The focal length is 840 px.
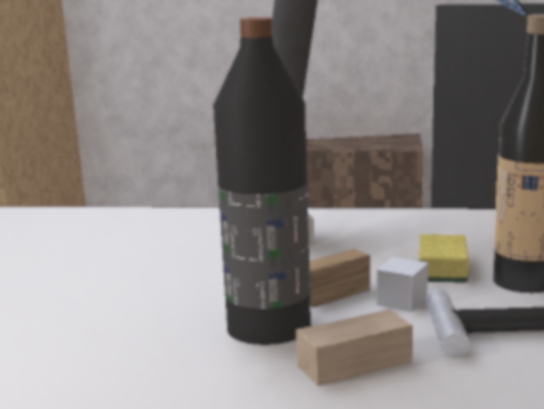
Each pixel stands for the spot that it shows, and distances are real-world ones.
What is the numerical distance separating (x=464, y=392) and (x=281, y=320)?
0.20 metres

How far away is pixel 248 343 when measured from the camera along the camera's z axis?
2.753 ft

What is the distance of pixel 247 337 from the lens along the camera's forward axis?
83.8cm

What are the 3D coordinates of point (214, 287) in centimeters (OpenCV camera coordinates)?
(-6.6, 9.7, 98.8)

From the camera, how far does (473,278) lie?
98.1 centimetres

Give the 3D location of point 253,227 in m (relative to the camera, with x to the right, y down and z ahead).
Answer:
(-0.017, 0.022, 0.801)

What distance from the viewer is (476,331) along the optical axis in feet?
2.72

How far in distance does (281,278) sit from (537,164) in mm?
306

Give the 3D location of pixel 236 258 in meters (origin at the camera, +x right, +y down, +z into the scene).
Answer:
(-0.034, 0.052, 0.819)

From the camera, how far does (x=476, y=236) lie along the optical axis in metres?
1.13

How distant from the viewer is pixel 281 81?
78.3 centimetres

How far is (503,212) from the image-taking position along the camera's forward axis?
3.043 ft

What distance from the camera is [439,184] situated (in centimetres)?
225.2

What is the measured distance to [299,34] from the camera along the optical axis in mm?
1034
